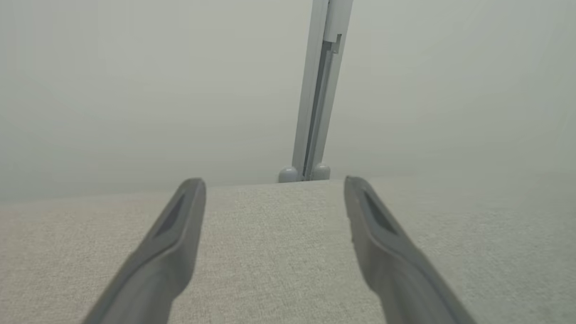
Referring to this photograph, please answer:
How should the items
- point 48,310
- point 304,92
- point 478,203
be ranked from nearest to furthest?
point 48,310, point 478,203, point 304,92

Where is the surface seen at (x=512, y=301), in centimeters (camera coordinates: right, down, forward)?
(16.5, 10.3, 25.7)

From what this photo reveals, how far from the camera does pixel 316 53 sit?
64.0cm

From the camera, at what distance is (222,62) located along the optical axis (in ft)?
1.92

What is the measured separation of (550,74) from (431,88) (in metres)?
0.34

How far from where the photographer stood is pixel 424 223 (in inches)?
13.58

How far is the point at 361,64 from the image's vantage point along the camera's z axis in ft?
2.23

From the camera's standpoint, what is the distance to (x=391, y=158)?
0.80 m

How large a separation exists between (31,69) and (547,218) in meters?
0.69

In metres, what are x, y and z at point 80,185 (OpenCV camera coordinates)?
(-0.356, 0.040, 0.585)

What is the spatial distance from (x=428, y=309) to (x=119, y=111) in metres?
0.59

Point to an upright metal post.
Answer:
(323,35)

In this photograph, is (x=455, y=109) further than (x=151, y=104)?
Yes

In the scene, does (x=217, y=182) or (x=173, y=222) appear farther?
(x=217, y=182)

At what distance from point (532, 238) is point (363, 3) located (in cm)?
47.5

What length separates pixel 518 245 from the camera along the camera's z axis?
0.33 metres

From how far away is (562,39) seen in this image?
0.80 m

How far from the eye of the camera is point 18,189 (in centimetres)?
55.2

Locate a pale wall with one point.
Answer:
(38,35)
